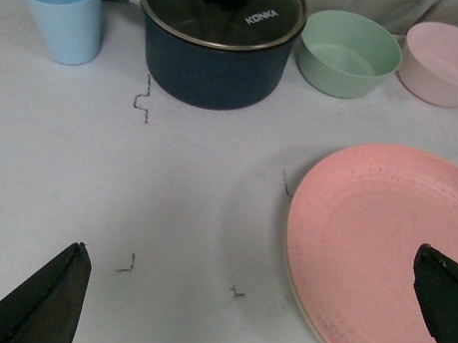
Depth-wise, along the approach, the pink plate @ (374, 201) lies in front of the fingers by twenty-two centimetres.
The left/right gap between the gripper fingers and the pink plate measures fourteen centimetres right.
